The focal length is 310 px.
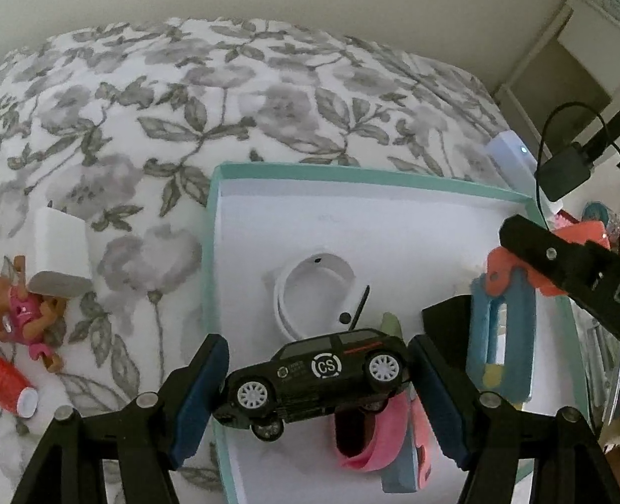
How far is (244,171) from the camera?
18.0 cm

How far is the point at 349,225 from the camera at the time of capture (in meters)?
0.208

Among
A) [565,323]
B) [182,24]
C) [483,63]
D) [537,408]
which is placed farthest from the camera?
[483,63]

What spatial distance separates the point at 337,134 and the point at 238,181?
10.9 cm

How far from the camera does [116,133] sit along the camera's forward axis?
19.8 centimetres

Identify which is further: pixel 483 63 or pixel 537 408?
pixel 483 63

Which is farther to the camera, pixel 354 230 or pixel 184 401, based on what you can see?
pixel 354 230

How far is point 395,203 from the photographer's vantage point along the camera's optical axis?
0.226m

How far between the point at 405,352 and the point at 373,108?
248mm

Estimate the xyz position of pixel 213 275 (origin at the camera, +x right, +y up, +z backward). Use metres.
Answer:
(-0.051, -0.012, -0.158)

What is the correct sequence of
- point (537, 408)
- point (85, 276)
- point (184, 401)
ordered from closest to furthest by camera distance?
point (184, 401)
point (85, 276)
point (537, 408)

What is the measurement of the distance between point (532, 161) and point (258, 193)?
0.320 m

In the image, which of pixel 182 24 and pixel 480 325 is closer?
pixel 480 325

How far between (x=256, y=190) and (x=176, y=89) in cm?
13.9

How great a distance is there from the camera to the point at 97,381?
0.131 m

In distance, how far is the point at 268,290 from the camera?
17.6 centimetres

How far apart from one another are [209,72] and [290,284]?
0.223m

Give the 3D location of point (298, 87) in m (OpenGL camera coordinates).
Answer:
(-0.011, 0.155, -0.260)

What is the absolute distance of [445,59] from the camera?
1.357 feet

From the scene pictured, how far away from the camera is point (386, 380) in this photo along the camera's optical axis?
92 millimetres

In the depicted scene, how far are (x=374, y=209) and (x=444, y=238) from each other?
0.062 metres

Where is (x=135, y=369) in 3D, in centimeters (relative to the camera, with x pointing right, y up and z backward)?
(-9.7, -6.4, -14.1)

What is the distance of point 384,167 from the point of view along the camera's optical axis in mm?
247
